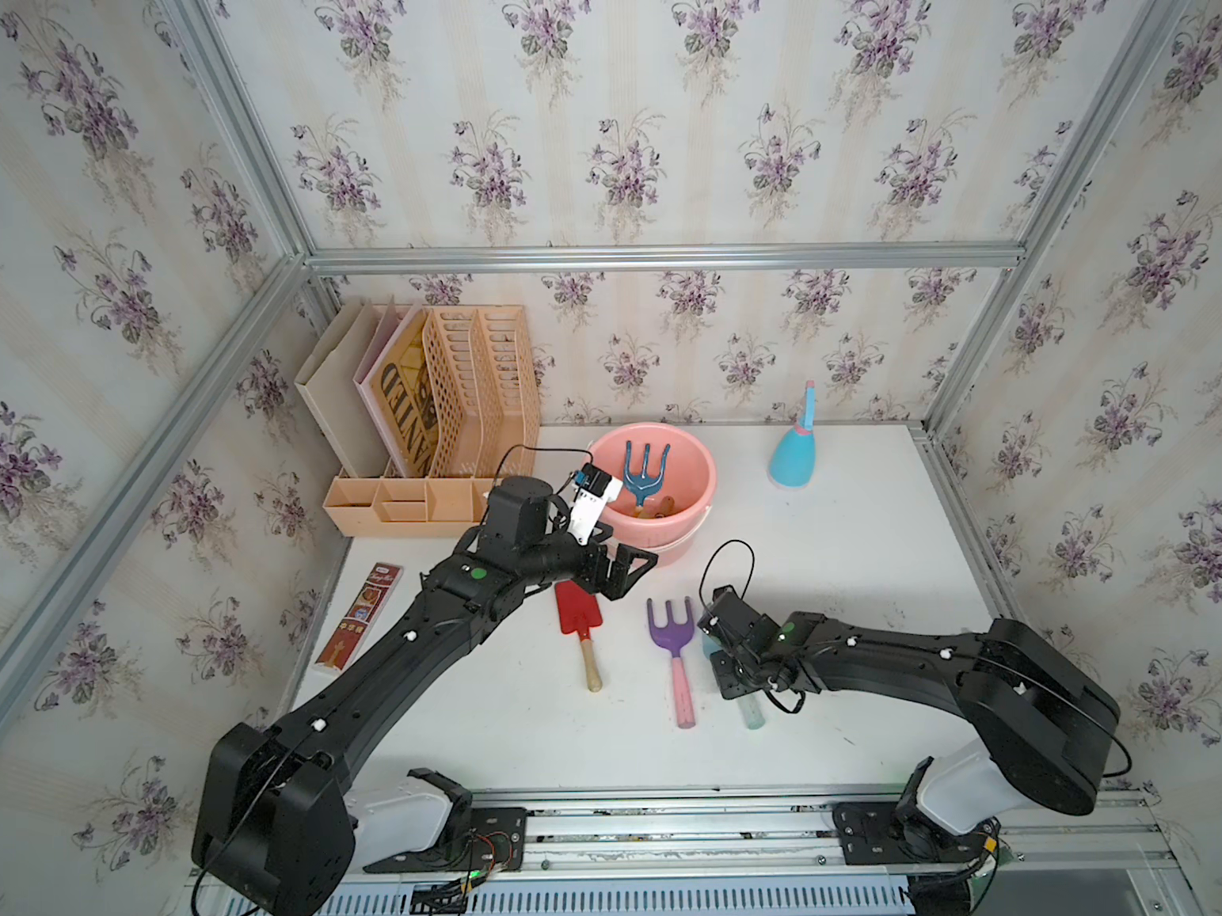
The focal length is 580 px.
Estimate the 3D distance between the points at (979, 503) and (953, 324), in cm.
36.0
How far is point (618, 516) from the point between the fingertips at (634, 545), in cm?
9.6
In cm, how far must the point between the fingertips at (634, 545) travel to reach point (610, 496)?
10.6
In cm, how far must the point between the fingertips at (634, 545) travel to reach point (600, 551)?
11.0
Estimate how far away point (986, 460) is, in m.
1.127
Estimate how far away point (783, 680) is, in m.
0.631
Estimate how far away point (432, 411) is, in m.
1.068
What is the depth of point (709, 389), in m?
1.215
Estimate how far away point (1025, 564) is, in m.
1.020
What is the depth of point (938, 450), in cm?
126.2
